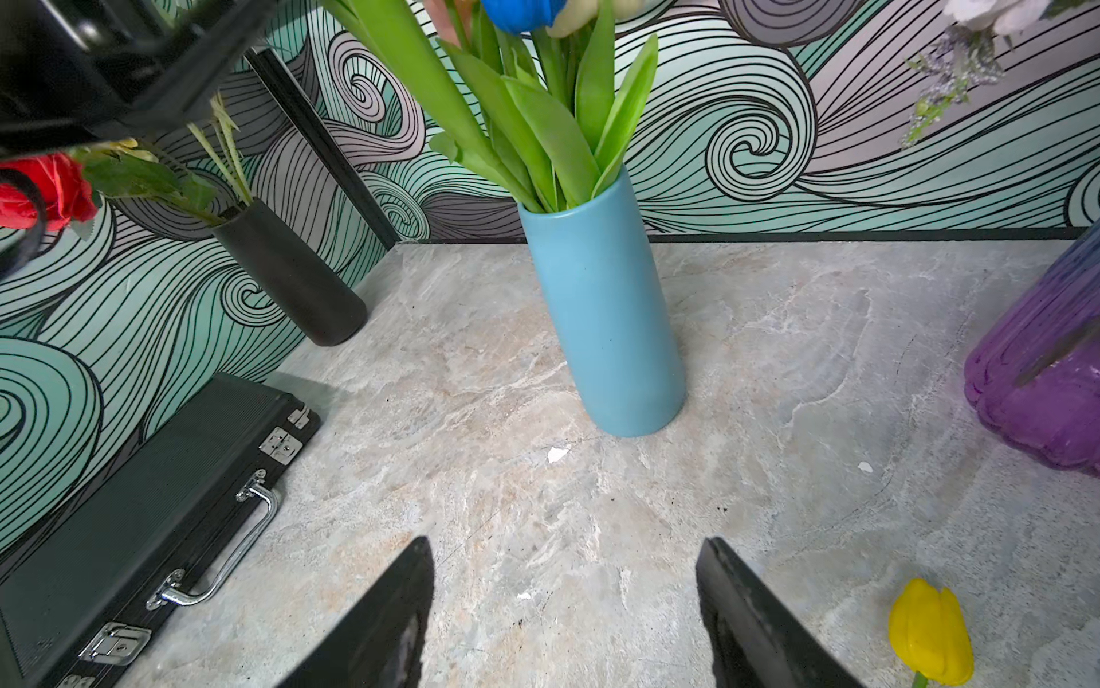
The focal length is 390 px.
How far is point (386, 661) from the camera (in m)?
0.07
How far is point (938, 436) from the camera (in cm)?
29.0
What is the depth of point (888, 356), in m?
0.34
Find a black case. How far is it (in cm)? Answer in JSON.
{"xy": [166, 514], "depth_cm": 40.2}
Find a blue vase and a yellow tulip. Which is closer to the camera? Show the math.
Blue vase: pixel (590, 245), depth ~ 23.2 cm
Yellow tulip: pixel (930, 638), depth ~ 20.9 cm
Comparison: 20.9 < 23.2
Closer to the camera: yellow tulip
